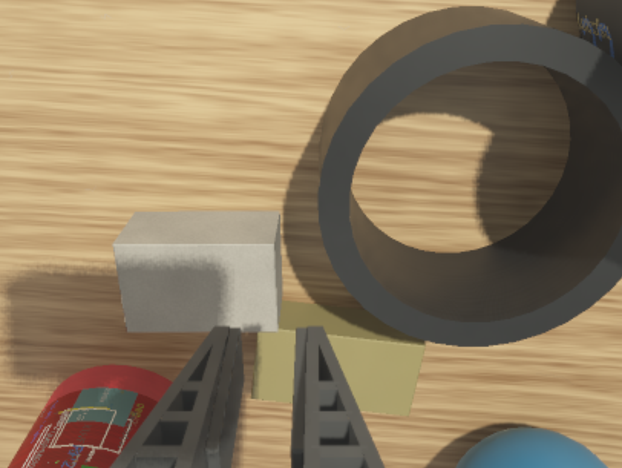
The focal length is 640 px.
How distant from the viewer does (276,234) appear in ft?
0.704

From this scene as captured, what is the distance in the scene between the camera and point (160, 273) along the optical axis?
21.0cm

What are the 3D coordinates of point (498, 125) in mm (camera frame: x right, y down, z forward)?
(63, -36, 217)

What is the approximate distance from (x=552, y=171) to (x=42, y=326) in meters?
0.200

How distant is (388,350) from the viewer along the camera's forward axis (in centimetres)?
22.9

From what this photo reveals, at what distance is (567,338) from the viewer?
0.250 metres

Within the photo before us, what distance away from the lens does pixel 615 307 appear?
0.244 metres

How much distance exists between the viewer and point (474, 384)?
0.260m

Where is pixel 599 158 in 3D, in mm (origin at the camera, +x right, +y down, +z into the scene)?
(86, -22, 194)

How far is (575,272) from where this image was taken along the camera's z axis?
191 millimetres

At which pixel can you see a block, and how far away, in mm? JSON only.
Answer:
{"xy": [359, 350], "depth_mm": 229}

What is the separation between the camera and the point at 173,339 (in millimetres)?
254
